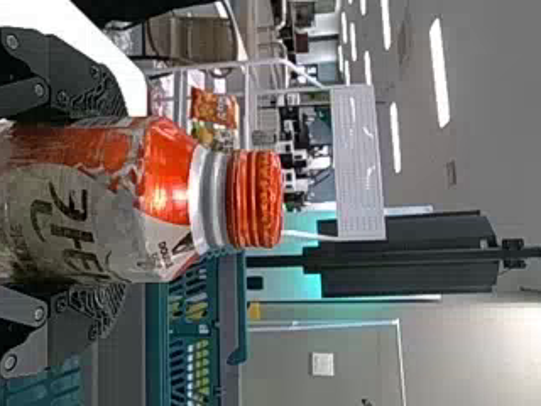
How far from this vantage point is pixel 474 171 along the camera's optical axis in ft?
11.483

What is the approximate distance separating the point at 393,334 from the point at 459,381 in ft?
1.359

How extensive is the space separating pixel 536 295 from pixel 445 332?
783 millimetres

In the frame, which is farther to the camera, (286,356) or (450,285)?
(286,356)

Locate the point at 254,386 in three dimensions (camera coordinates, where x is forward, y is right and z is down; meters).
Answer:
(2.196, -0.098, 1.104)

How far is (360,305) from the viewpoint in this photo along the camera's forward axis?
2.194 meters

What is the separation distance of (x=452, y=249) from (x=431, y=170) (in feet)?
11.157

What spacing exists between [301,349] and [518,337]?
3.930ft

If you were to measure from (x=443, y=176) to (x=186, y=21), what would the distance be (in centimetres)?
330.0

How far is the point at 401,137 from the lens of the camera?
5.791 meters

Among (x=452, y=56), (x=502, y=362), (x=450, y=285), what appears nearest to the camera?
(x=450, y=285)

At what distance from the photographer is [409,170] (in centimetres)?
538.1

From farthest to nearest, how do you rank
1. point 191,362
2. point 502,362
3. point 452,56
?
point 452,56 > point 502,362 > point 191,362

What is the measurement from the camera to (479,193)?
133.84 inches

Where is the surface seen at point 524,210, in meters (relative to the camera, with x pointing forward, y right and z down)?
(2.716, 1.866, 0.056)

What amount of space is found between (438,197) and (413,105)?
1568 mm

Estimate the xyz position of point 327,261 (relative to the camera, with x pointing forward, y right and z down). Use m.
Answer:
(1.493, 0.228, 0.236)

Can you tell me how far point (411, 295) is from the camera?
5.139 ft

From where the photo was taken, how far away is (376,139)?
1588mm

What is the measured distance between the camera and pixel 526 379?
6.594ft

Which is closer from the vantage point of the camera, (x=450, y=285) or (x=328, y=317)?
(x=450, y=285)

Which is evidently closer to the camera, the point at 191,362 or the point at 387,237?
the point at 191,362

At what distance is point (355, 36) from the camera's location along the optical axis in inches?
297.76
